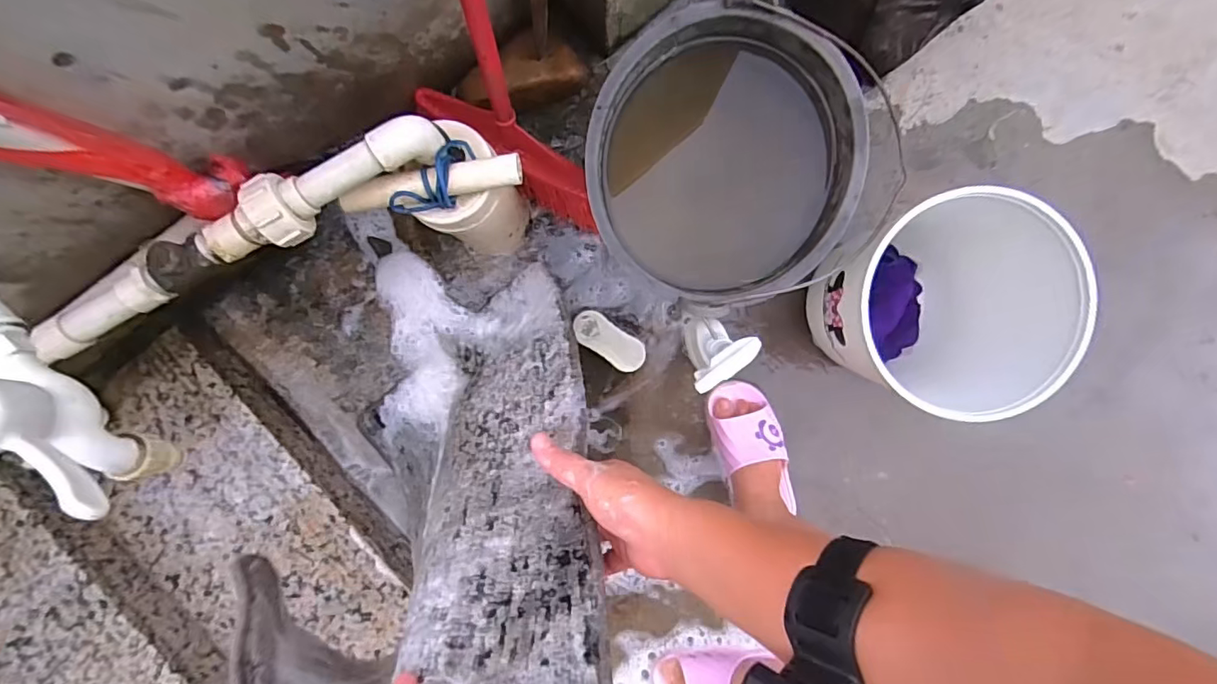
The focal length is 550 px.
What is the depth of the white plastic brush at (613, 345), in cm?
84.4
